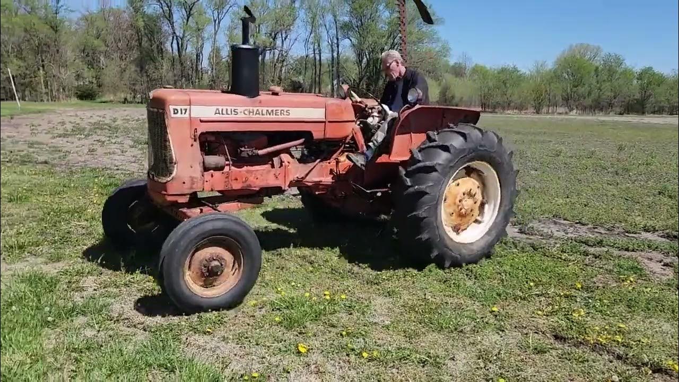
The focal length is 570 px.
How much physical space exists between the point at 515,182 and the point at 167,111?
3.09m

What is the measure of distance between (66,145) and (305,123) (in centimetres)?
501

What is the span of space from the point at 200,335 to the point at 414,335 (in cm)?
128

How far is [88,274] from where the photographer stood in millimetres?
4266

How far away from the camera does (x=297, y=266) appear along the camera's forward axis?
4.66m

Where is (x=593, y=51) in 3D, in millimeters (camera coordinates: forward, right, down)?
(4754, 2131, -1169)

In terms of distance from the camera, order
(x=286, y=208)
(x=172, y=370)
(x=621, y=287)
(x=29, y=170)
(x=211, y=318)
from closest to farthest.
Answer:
(x=29, y=170) → (x=172, y=370) → (x=211, y=318) → (x=621, y=287) → (x=286, y=208)

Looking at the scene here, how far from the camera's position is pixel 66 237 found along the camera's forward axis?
5.02 metres

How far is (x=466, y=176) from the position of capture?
4977 mm

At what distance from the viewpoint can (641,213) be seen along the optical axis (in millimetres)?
6523

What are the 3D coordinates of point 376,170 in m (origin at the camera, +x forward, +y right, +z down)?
(4.91, 0.32, -0.18)

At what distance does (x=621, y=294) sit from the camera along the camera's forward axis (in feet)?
13.3

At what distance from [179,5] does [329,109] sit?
2740mm

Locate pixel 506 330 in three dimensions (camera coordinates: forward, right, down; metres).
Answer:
(3.52, 1.04, 0.87)

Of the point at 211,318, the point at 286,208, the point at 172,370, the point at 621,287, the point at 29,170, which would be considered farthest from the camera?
the point at 286,208

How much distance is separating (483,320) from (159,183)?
2391mm

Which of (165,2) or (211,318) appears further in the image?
(211,318)

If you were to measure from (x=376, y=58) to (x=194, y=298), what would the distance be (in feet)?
11.0

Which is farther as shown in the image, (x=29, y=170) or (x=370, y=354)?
(x=370, y=354)

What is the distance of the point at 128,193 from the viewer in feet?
15.4

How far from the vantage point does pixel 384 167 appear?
16.2ft

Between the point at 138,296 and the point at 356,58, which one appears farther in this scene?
the point at 356,58

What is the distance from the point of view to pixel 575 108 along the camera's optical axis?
18.4 metres
